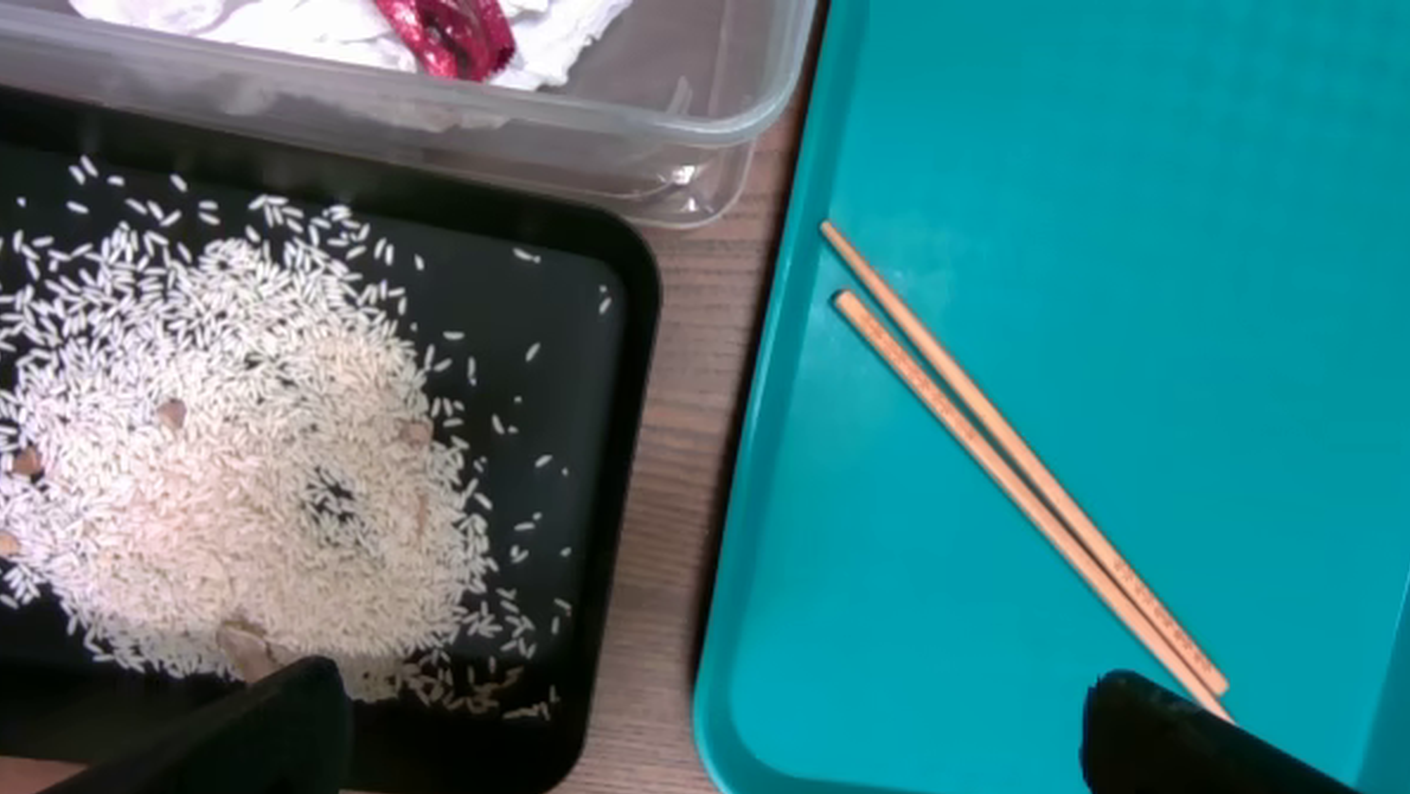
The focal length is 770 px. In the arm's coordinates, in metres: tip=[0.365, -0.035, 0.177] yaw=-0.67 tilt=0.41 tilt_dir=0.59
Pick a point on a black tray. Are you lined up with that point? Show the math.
Black tray: pixel (603, 472)
Spot straight below the gripper: (650, 487)
Offset right in the image ~ -0.016 m
Offset up in the image ~ 0.006 m
Image right, in the arm's axes = (cos(yaw), sin(yaw)) = (cos(-0.67), sin(-0.67)) = (0.784, -0.621)
Image up, in the arm's axes = (-sin(yaw), cos(yaw)) = (0.621, 0.784)
Move = offset right * image right + offset up * image up = -0.016 * (0.784, -0.621) + 0.006 * (0.621, 0.784) = (-0.009, 0.015) m
New position = tip + move = (0.365, -0.035) + (-0.009, 0.015) = (0.356, -0.020) m
Distance to move = sqrt((-0.009)**2 + 0.015**2) = 0.017 m
Lined up (within 0.02 m)? 0.017 < 0.02, so yes
